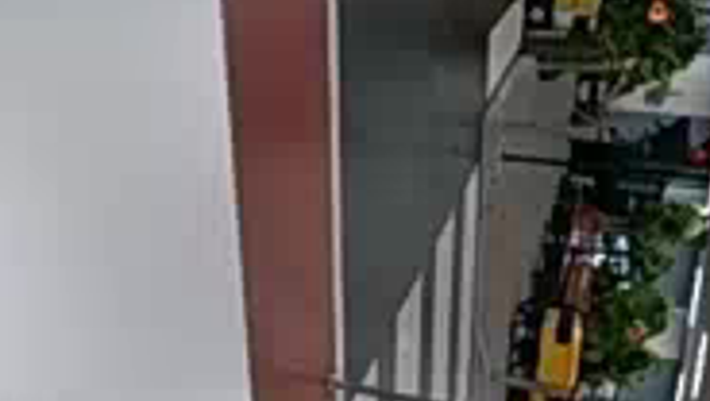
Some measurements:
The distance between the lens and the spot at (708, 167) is 6.7 meters.
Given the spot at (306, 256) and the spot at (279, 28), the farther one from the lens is the spot at (306, 256).
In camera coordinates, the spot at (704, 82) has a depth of 10.3 meters.
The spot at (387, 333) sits 4.6 meters from the camera.
